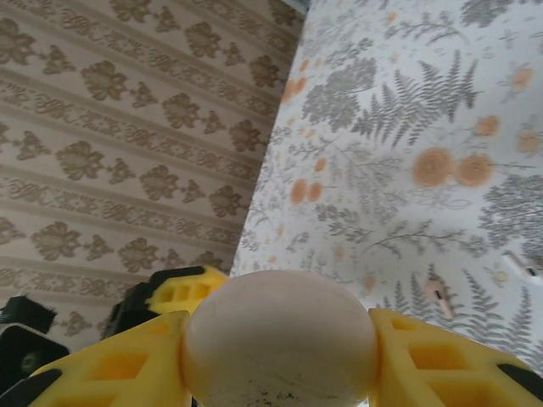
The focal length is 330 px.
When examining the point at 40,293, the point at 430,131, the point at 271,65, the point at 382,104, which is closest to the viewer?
the point at 430,131

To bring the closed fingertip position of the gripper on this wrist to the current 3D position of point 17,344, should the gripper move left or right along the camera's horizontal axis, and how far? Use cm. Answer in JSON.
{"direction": "left", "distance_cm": 11.5}

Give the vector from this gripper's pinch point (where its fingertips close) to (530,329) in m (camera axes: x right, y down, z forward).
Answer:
(0.171, 0.049, 0.127)

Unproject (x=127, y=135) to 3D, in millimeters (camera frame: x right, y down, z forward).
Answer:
(-260, -121, 586)

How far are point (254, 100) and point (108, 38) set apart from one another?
28.3cm

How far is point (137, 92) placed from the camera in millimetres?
585

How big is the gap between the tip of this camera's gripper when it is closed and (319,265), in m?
0.333

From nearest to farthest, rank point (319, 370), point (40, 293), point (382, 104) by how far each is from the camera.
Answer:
1. point (319, 370)
2. point (382, 104)
3. point (40, 293)

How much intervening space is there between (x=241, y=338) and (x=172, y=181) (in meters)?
0.597

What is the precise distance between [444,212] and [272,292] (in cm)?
26.6

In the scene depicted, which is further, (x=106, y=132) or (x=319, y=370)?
(x=106, y=132)

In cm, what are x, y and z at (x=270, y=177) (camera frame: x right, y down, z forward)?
(-0.7, -4.5, 58.6)

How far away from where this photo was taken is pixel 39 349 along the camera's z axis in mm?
154

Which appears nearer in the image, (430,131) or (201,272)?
(201,272)

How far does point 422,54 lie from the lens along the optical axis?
0.359 metres

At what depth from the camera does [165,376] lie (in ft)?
0.224

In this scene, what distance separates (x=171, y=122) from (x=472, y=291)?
1.797 feet

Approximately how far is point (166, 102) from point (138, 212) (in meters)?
0.210

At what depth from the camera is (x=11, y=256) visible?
1.727 ft

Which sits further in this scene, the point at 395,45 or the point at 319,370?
the point at 395,45

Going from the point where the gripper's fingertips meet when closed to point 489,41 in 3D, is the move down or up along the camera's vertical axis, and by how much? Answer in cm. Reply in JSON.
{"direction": "up", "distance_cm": 18.3}

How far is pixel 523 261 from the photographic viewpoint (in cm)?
23.3

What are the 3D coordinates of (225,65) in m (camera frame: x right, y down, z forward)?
(-0.097, -0.273, 0.654)

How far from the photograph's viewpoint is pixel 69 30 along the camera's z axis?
0.526m

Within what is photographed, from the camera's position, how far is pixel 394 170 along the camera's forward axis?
353mm

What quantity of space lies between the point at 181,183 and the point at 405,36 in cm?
45.0

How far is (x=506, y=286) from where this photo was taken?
0.781 ft
